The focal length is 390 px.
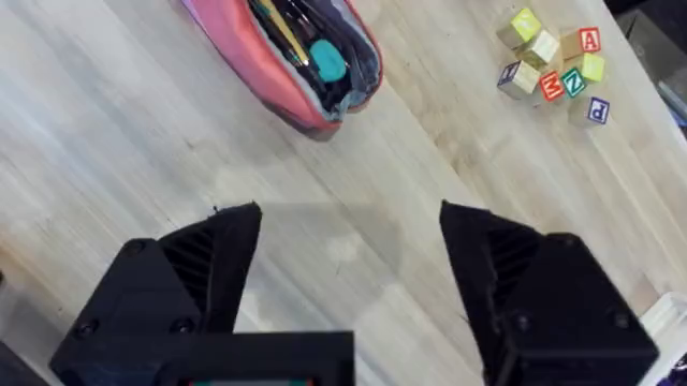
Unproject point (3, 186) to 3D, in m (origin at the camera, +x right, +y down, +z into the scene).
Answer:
(-0.310, -0.001, 0.353)

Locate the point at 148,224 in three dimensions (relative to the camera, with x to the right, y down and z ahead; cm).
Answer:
(-19.5, 3.7, 38.4)

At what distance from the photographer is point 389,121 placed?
0.446 metres

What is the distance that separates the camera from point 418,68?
454 millimetres

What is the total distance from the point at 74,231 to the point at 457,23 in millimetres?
464

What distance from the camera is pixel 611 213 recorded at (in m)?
0.528

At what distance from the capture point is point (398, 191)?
1.476ft

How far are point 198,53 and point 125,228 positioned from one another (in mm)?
187

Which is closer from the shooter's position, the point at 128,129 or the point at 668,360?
the point at 128,129

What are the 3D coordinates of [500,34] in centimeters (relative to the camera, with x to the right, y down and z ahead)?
(18.6, -18.6, 47.8)

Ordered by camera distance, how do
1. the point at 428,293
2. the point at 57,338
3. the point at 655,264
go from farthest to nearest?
the point at 655,264, the point at 428,293, the point at 57,338

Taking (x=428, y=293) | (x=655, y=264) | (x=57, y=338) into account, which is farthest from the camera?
(x=655, y=264)

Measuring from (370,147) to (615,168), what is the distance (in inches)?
13.68

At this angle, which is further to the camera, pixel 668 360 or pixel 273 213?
pixel 668 360

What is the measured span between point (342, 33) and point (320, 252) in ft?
0.734

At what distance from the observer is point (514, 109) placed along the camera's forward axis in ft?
1.601

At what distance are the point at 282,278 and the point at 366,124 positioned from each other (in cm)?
19.1

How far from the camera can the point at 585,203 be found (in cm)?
51.7

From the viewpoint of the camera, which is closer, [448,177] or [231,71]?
[231,71]

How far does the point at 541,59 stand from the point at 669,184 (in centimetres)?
28.4

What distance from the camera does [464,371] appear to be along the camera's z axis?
1.557 ft

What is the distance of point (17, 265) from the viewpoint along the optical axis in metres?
0.357

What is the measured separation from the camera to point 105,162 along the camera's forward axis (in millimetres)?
374
